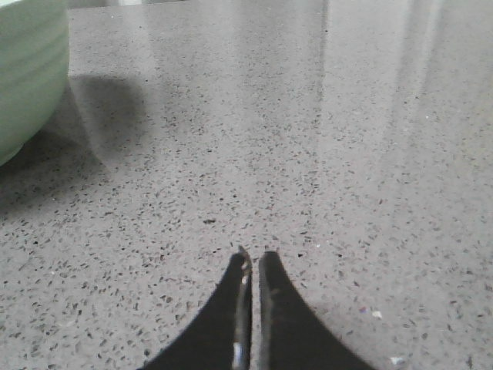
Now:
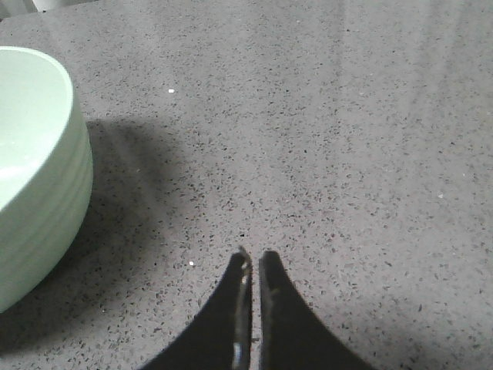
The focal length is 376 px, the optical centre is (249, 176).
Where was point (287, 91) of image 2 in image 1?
[267, 63]
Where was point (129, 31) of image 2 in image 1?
[125, 24]
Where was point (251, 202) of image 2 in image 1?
[221, 130]
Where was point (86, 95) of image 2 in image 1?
[74, 60]
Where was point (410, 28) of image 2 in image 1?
[383, 31]
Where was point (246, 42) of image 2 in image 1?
[232, 34]
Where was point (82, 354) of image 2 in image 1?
[22, 230]
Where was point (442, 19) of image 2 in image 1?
[411, 27]
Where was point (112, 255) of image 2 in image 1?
[73, 161]
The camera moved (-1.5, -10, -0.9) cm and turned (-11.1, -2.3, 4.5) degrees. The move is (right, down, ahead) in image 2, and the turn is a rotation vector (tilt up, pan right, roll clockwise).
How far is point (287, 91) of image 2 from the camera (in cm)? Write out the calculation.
In image 1: (267, 63)
Lens distortion: small
With the camera's turn undone = (267, 63) rotated by (11.1, 2.3, -4.5) degrees = (272, -25)
Shift in y = -25 - 91 = -116 px
Pixels from centre = -25 - 176 = -201 px
Depth = (focal length * move down - pixels from centre * move ahead) / shift = (376 * (-10) - (-201) * (-0.9)) / (-116) = (-3760 - 180.9) / (-116) = -3940.9 / (-116) = 34.0 cm
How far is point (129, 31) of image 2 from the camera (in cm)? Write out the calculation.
In image 1: (125, 24)
Lens distortion: small
With the camera's turn undone = (125, 24) rotated by (11.1, 2.3, -4.5) degrees = (114, -55)
Shift in y = -55 - 31 = -86 px
Pixels from centre = -55 - 176 = -231 px
Depth = (focal length * move down - pixels from centre * move ahead) / shift = (376 * (-10) - (-231) * (-0.9)) / (-86) = (-3760 - 207.9) / (-86) = -3967.9 / (-86) = 46.1 cm
